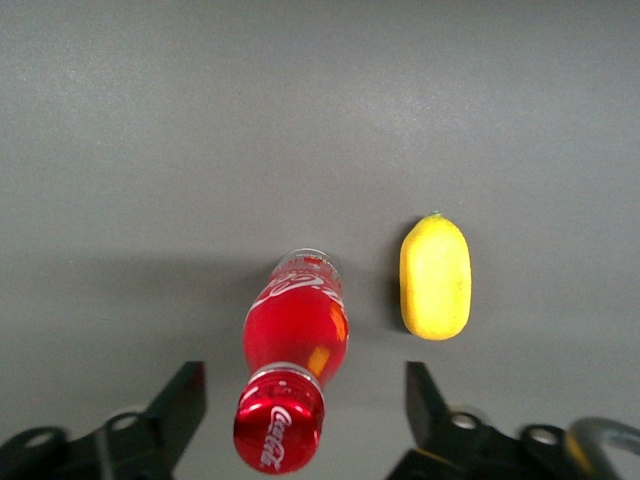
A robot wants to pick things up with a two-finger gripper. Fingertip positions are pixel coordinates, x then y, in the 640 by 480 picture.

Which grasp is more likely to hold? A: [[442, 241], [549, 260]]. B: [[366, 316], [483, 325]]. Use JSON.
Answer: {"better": "B", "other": "finger_hits_object"}

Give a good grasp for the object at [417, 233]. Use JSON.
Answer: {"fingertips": [[372, 266], [481, 282]]}

